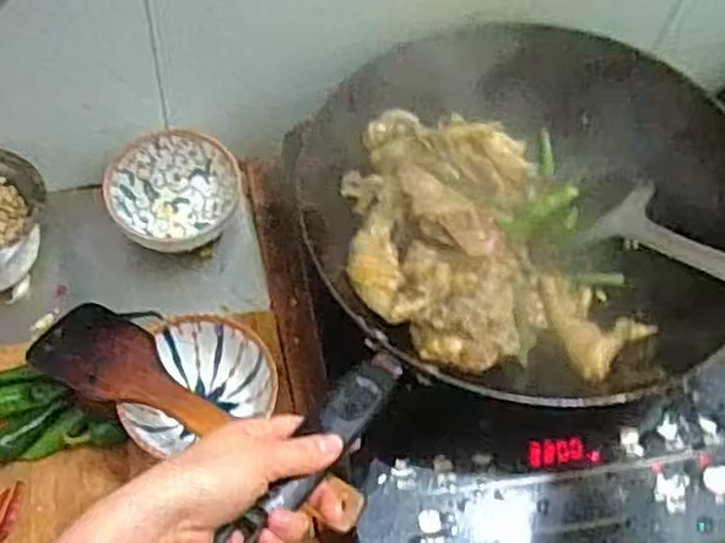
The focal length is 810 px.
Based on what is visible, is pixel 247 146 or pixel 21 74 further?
pixel 247 146

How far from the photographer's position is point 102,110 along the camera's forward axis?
0.680 meters

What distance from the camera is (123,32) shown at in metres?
0.626

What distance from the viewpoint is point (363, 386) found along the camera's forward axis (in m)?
0.482

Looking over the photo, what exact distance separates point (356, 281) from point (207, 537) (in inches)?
9.20

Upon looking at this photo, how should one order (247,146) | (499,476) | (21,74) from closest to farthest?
(499,476) < (21,74) < (247,146)

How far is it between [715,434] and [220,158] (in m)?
0.448

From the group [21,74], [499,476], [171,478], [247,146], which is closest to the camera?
[171,478]

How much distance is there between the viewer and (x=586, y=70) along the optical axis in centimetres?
70.1

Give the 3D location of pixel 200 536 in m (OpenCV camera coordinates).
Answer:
(-0.082, 0.134, 0.395)

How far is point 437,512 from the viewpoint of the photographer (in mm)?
549

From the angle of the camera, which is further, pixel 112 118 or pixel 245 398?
pixel 112 118

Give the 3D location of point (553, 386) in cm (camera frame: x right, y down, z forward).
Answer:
(13.5, 8.4, 60.1)

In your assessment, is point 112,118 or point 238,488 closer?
point 238,488

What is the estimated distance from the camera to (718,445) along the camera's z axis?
1.946 feet

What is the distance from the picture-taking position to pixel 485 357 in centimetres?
55.3

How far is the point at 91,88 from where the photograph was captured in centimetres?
66.5

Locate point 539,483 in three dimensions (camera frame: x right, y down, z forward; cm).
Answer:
(11.9, 14.6, 56.6)

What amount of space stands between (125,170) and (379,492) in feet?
1.209

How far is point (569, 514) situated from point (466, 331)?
0.144 m

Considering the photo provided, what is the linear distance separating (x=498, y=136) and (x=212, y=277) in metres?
0.267

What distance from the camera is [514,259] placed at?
0.606 m

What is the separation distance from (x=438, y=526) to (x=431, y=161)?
267mm
